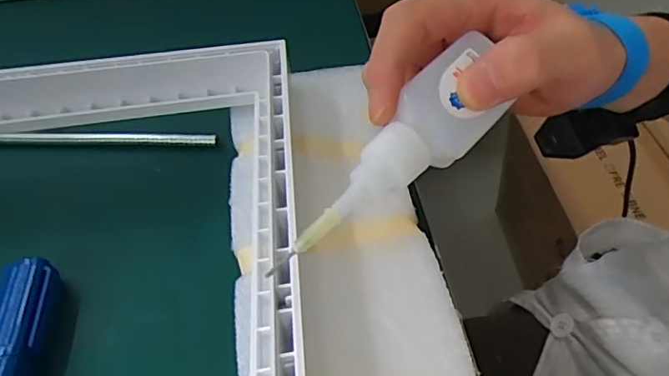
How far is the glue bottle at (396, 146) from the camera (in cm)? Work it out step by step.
Edge pixels: (492, 46), (266, 273)
True size ≈ 11.9 cm
Size in the image = √((492 − 266)² + (273 − 46)²) = 320 px
Focal length ≈ 530 px
Depth = focal length × true size / size in the image = 530 × 11.9 / 320 = 19.7 cm
